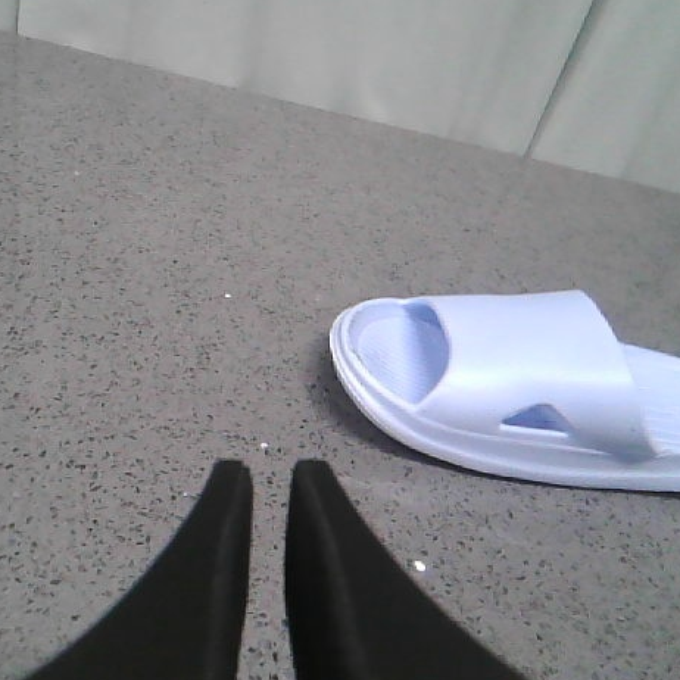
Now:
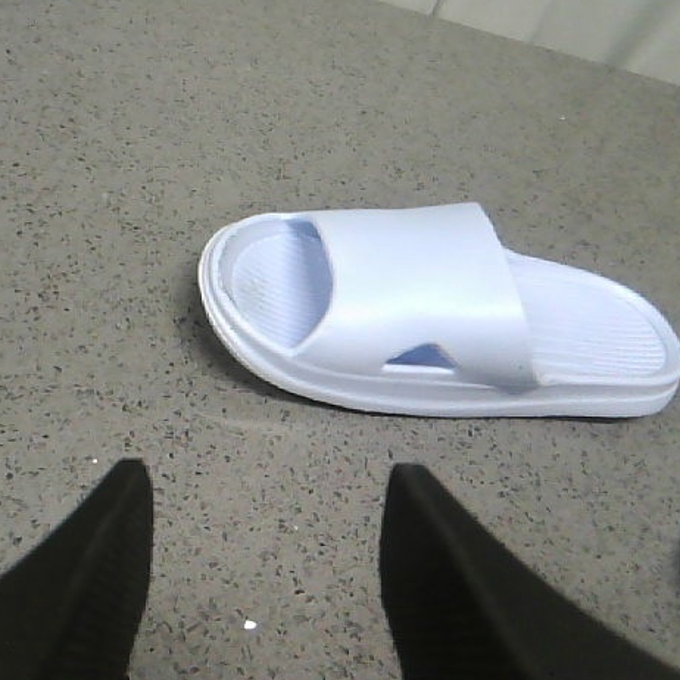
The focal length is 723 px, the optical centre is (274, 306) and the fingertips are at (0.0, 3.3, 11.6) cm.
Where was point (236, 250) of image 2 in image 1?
[361, 325]
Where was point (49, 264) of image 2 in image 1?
[202, 336]
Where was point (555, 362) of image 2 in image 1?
[670, 440]
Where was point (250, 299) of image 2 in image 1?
[375, 364]
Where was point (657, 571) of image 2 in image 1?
out of view
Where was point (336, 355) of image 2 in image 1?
[455, 411]
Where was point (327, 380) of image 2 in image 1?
[447, 437]
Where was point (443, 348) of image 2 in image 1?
[556, 408]
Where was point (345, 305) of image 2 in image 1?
[462, 367]
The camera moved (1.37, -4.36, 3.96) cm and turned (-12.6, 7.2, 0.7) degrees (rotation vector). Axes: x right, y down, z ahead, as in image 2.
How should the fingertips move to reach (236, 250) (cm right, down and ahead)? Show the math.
Match in image 1: (361, 325)
Lens distortion: small
With the camera's turn undone = (361, 325) rotated by (12.6, -7.2, -0.7) degrees = (269, 164)
Parallax in y = 164 - 250 = -86 px
Pixels from centre = 164 - 306 = -142 px
Depth = (focal length · move down - pixels from centre · move ahead) / parallax = (723 · (-4.36) - (-142) · 3.96) / (-86) = (-3152.28 - (-562.32)) / (-86) = -2589.96 / (-86) = 30.1 cm
Right of the camera = (x - centre x) · depth / focal length = (236 - 274) · 30.1 / 723 = -1.6 cm
Down from the camera = (y - centre y) · depth / focal length = (250 - 306) · 30.1 / 723 = -2.3 cm
Offset = (right, down, depth) - fingertips = (-1.6, -2.3, 30.1) - (0.0, 3.3, 11.6) = (-1.6, -5.6, 18.5) cm
Would closing now pinch that exact spot? no
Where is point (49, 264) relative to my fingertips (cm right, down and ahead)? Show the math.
Match in image 1: (202, 336)
Lens distortion: small
With the camera's turn undone = (202, 336) rotated by (12.6, -7.2, -0.7) degrees = (106, 176)
Parallax in y = 176 - 264 = -88 px
Pixels from centre = 176 - 306 = -130 px
Depth = (focal length · move down - pixels from centre · move ahead) / parallax = (723 · (-4.36) - (-130) · 3.96) / (-88) = (-3152.28 - (-514.8)) / (-88) = -2637.48 / (-88) = 30.0 cm
Right of the camera = (x - centre x) · depth / focal length = (49 - 274) · 30.0 / 723 = -9.3 cm
Down from the camera = (y - centre y) · depth / focal length = (264 - 306) · 30.0 / 723 = -1.7 cm
Offset = (right, down, depth) - fingertips = (-9.3, -1.7, 30.0) - (0.0, 3.3, 11.6) = (-9.3, -5.0, 18.4) cm
Would closing now pinch that exact spot? no
